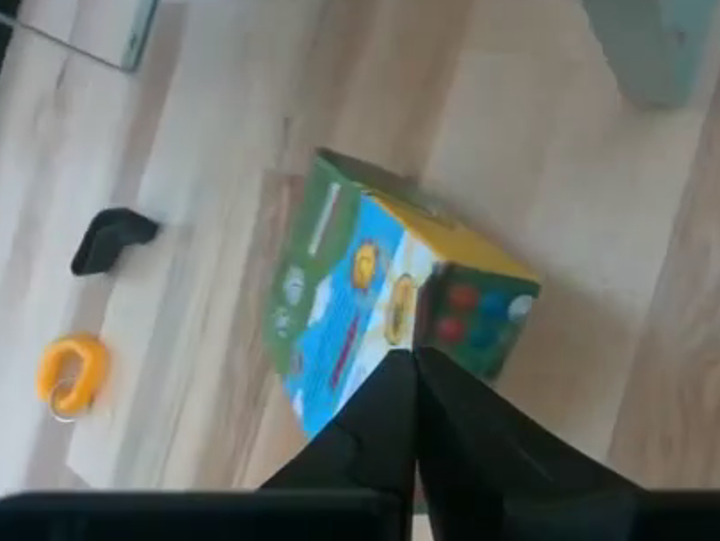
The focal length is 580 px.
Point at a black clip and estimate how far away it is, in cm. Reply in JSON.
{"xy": [114, 237], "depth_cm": 30.5}
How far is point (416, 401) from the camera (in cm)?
8.4
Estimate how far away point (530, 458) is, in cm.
6.4
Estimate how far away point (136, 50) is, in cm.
34.0
